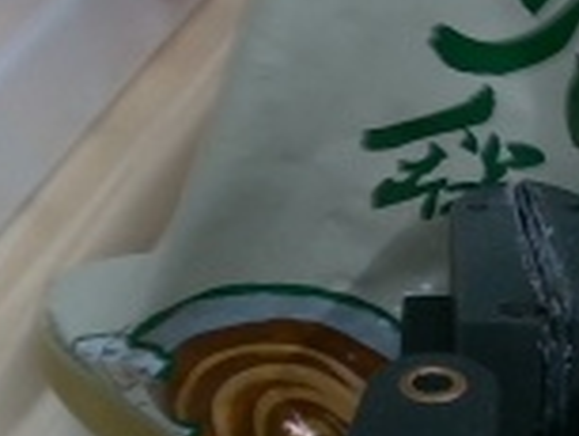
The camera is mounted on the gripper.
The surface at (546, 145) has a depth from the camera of 0.101 meters.
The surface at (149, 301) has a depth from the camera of 0.128 meters.
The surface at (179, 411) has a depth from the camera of 0.126 meters.
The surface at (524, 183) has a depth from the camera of 0.105 meters.
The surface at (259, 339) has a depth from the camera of 0.119 meters.
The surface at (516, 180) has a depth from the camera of 0.106 meters.
